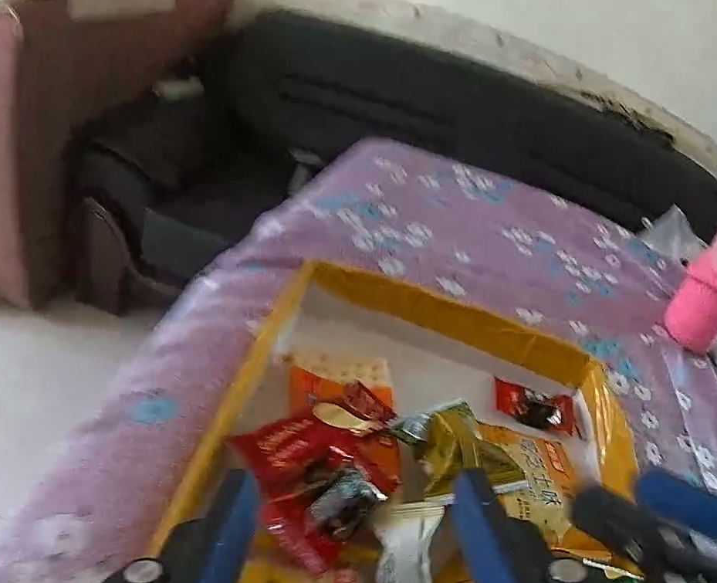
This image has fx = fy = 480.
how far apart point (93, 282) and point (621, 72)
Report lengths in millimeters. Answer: 1856 mm
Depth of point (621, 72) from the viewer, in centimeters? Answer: 138.2 cm
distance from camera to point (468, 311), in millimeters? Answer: 316 mm
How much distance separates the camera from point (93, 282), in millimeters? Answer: 1231 mm
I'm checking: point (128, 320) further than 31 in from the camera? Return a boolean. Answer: true
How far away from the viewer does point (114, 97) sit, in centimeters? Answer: 112.7 cm
